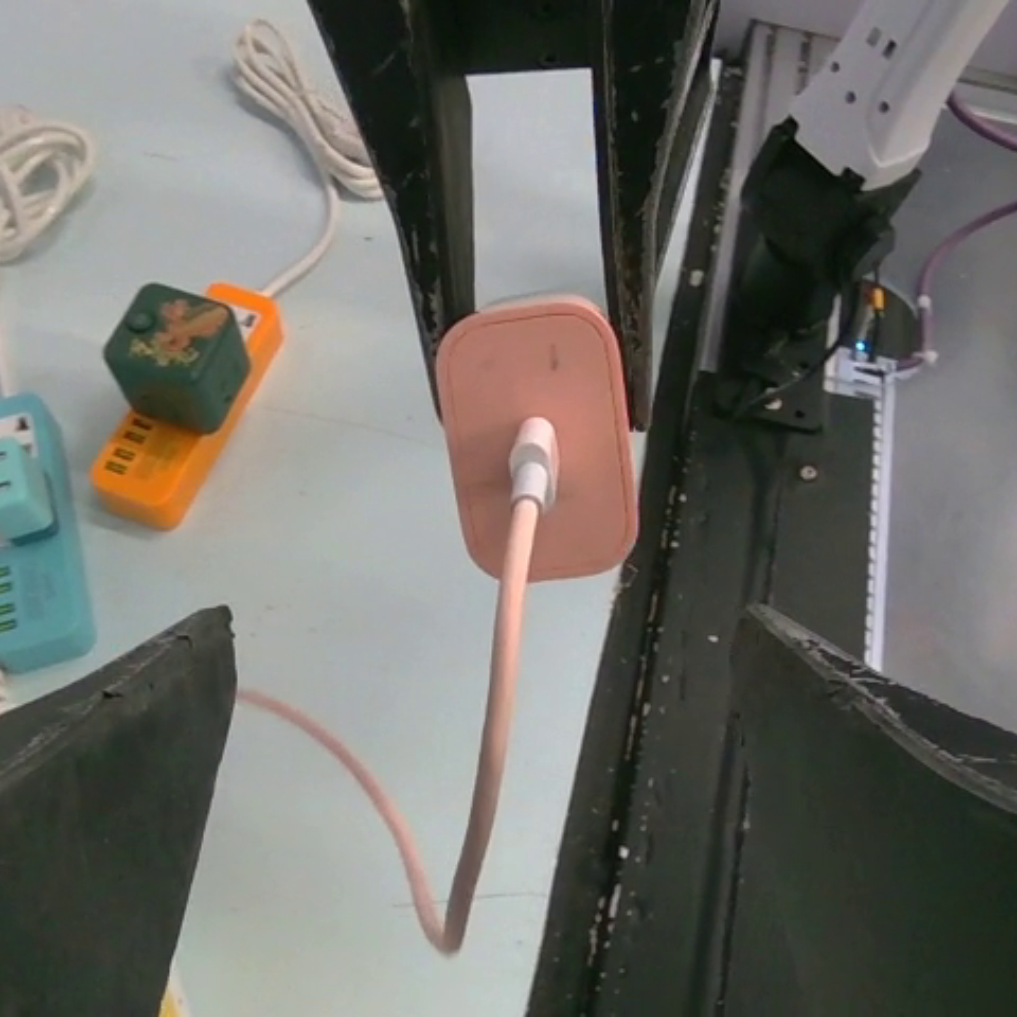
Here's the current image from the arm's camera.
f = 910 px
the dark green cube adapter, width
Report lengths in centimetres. Looks like 7.2 centimetres.
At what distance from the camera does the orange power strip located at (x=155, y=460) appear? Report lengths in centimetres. 51.7 centimetres, roughly.
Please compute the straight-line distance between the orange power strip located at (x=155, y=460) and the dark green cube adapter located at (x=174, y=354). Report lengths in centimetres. Straight line: 7.0 centimetres.
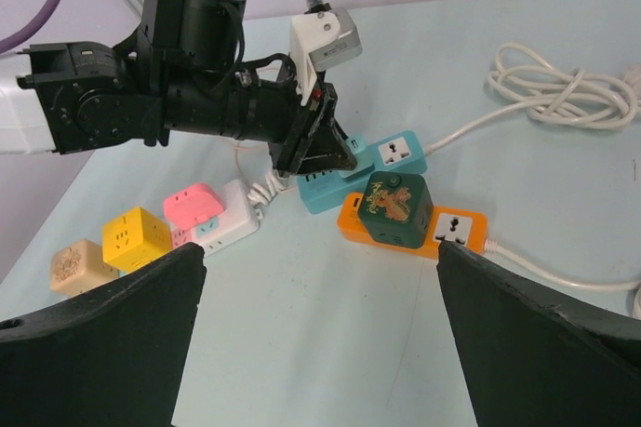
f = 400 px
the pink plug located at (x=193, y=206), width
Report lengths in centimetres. Looks like 6.7 centimetres.
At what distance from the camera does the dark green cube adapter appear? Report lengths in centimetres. 37.3 centimetres, roughly.
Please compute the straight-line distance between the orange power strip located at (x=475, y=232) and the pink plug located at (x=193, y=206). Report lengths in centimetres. Straight line: 33.3 centimetres.
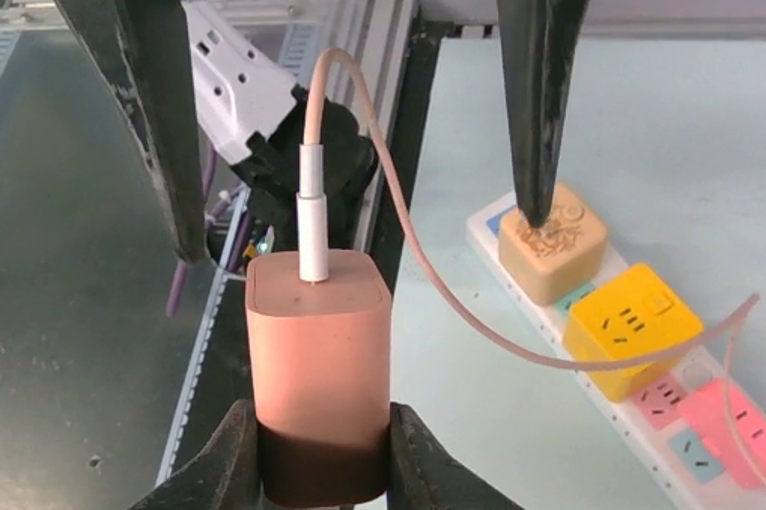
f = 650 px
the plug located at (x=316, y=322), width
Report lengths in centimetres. Looks like 2.5 centimetres.
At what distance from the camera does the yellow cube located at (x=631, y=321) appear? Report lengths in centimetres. 40.3 centimetres, roughly.
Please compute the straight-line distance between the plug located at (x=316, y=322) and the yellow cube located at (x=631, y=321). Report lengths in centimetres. Straight line: 34.6 centimetres.
